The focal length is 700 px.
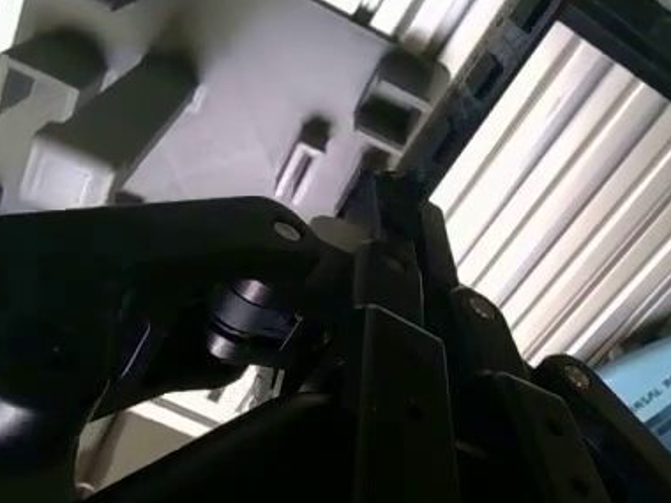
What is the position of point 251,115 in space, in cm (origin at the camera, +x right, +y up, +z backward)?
(-4.3, 7.1, -36.9)

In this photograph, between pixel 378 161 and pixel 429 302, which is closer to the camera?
pixel 429 302

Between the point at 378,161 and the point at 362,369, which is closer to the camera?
the point at 362,369

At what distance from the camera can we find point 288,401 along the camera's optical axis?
0.086 meters

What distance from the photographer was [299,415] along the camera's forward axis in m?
0.084

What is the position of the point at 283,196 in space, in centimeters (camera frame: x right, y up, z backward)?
(-2.8, 3.0, -38.7)

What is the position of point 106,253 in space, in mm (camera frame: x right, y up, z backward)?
(-28, 0, -88)

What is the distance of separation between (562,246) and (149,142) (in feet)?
0.804

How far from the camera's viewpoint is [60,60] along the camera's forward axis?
338mm

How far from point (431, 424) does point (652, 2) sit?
0.160 m

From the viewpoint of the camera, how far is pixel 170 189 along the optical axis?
0.391m

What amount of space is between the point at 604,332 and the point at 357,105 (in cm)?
21.3

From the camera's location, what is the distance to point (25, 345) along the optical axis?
0.071m

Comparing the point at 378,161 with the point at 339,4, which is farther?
the point at 378,161

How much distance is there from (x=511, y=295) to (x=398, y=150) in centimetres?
13.8

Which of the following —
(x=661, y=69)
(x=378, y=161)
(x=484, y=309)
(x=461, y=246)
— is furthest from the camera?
(x=461, y=246)

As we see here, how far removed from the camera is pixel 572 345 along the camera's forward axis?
0.437 m

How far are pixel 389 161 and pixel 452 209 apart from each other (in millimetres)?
49

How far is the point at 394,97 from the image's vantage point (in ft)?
1.130

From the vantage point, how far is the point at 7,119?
1.238ft

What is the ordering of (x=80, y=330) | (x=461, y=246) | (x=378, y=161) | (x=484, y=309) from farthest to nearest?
(x=461, y=246)
(x=378, y=161)
(x=484, y=309)
(x=80, y=330)

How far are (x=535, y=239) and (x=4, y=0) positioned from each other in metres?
0.309

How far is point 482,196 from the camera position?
39.1cm
